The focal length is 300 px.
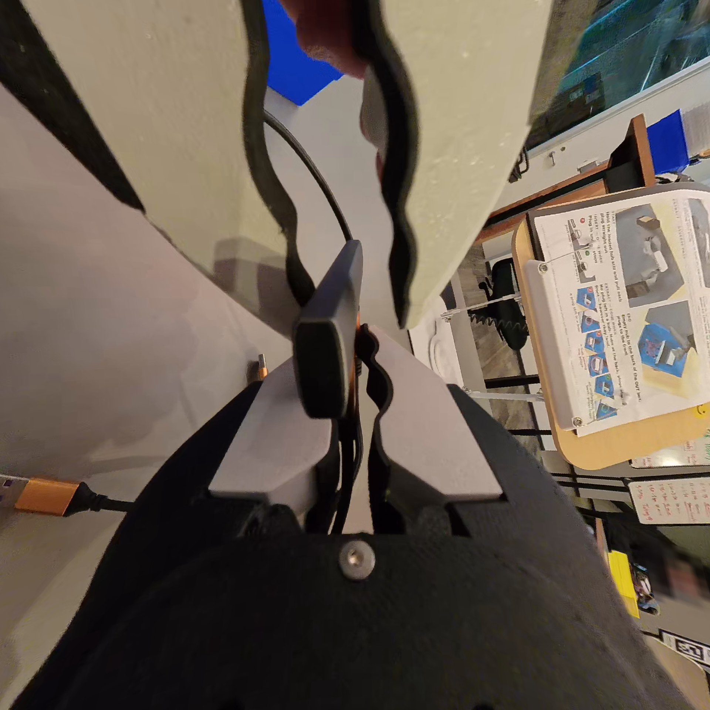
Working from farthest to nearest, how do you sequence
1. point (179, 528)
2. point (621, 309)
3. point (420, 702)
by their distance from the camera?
point (621, 309)
point (179, 528)
point (420, 702)

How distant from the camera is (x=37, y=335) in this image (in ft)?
0.477

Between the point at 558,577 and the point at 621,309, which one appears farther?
the point at 621,309

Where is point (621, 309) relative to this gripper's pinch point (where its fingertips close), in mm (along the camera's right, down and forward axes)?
(343, -43, 232)

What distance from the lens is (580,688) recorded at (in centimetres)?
3.8

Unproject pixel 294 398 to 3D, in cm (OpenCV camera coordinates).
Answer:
(-1.8, 1.3, 8.8)

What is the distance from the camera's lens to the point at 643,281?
38.5cm

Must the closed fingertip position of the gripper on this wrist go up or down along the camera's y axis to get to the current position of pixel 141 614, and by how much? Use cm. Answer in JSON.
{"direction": "down", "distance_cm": 5.3}

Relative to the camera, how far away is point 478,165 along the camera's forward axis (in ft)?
0.190

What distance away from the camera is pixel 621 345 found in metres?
0.384

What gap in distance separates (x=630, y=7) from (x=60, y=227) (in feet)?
18.855

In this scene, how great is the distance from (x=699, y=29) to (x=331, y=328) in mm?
5522

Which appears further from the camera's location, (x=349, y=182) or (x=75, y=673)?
(x=349, y=182)

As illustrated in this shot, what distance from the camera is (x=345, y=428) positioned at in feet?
0.320

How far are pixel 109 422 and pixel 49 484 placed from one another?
0.115ft

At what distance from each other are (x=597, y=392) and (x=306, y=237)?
40.3 centimetres

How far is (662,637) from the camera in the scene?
2421mm

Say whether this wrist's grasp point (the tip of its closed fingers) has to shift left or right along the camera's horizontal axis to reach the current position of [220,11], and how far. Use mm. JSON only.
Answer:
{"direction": "left", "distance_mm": 18}

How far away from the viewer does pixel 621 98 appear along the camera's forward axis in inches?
128.07

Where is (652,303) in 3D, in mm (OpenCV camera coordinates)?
(386, -67, 387)

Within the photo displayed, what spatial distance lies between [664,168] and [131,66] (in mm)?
1867

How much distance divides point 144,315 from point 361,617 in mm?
201

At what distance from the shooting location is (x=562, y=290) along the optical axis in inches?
14.57

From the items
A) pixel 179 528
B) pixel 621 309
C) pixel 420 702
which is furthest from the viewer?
pixel 621 309

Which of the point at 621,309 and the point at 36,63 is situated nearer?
the point at 36,63

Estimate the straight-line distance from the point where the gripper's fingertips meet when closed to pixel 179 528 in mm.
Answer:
112

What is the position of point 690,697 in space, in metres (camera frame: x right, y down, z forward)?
(1.831, 1.869, 1.627)
